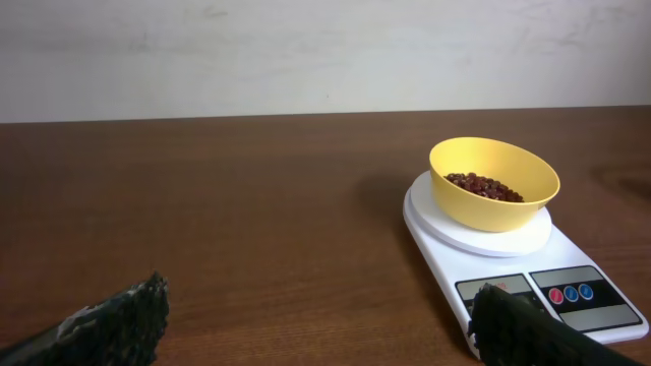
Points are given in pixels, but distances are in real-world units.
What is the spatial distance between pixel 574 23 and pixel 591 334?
1.992 feet

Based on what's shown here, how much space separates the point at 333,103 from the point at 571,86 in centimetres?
50.8

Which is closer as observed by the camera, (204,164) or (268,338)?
(268,338)

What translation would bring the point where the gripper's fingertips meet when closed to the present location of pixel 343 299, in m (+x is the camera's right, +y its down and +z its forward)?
(0.016, 0.068, 0.194)

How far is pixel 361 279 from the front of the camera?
1.013ft

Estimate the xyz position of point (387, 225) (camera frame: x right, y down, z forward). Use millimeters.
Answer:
(69, 47, 372)

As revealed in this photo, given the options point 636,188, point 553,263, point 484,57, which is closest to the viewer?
point 553,263

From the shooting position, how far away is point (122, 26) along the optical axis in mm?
494

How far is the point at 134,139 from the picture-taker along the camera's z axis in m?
0.511

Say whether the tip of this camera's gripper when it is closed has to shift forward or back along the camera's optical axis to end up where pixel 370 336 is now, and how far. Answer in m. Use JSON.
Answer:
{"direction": "forward", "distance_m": 0.167}

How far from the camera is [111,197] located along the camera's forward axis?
1.280 ft

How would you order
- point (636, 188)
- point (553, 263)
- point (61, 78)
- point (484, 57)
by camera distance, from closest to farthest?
point (553, 263), point (636, 188), point (61, 78), point (484, 57)

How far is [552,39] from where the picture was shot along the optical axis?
0.621 meters

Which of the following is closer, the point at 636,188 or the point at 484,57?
the point at 636,188

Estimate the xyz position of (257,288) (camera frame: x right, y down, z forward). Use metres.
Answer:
(-0.061, 0.094, 0.295)

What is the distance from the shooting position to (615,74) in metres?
0.687

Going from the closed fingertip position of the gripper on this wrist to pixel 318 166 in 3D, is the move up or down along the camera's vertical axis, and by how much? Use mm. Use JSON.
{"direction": "up", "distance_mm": 58}

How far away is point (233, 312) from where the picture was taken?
27.4cm

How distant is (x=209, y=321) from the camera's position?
0.873ft

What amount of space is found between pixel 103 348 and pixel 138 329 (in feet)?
0.039

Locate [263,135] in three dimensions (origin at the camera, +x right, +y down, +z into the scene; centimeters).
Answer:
(-10.1, -7.8, 54.1)

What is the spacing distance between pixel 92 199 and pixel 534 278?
0.475 m

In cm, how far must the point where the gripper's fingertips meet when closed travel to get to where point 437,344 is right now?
20.7

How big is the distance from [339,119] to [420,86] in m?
0.172

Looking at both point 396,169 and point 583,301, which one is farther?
point 396,169

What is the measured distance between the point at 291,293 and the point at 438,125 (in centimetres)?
44.3

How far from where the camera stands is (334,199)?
40.7cm
